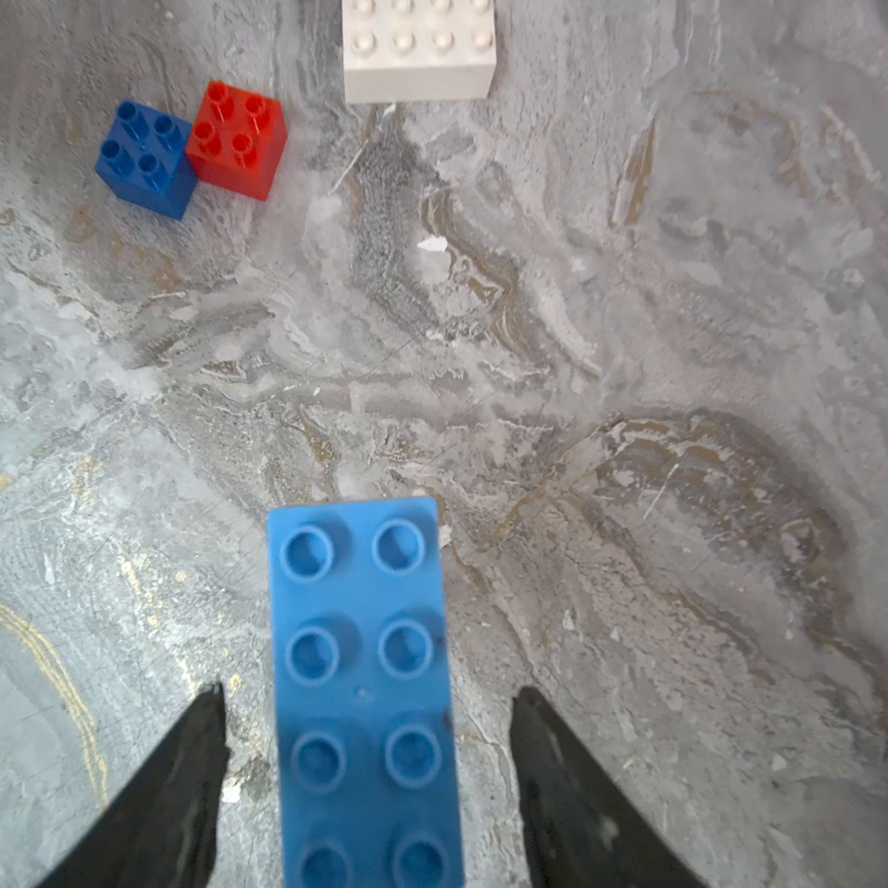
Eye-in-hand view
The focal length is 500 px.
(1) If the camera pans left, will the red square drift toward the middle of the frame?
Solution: Yes.
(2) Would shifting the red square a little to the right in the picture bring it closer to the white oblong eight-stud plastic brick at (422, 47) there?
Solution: Yes.
